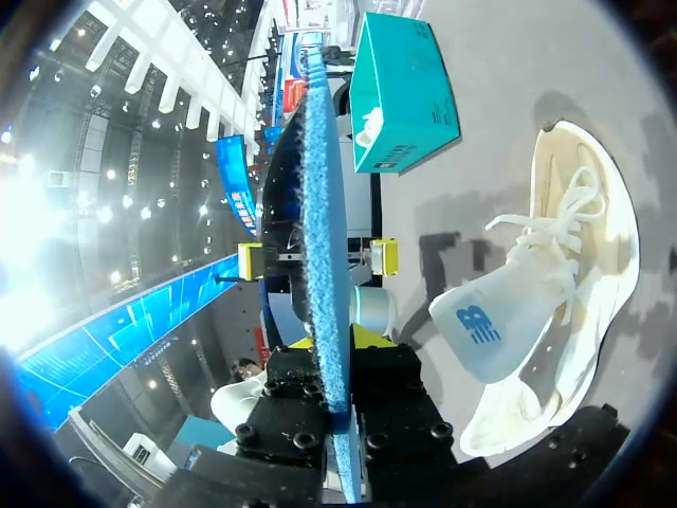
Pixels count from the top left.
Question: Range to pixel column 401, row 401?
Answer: 6.1 centimetres or so.

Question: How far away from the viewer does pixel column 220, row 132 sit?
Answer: About 572.3 centimetres.

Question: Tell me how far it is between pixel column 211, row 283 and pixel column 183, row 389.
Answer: Somewhere around 331.2 centimetres.

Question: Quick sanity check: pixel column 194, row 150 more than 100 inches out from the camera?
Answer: yes

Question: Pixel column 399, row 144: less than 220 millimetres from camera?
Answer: no

